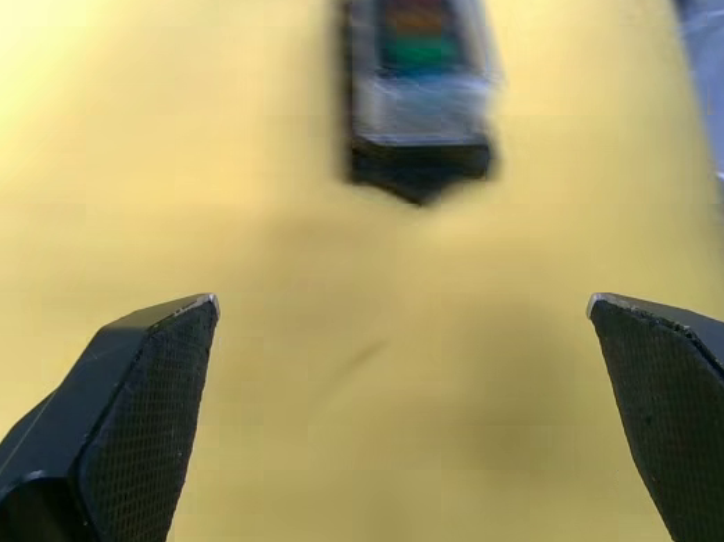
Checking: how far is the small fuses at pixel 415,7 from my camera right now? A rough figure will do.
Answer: Around 163 millimeters.
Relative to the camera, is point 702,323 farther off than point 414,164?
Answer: No.
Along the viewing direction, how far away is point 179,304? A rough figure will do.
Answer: Approximately 94 millimeters.
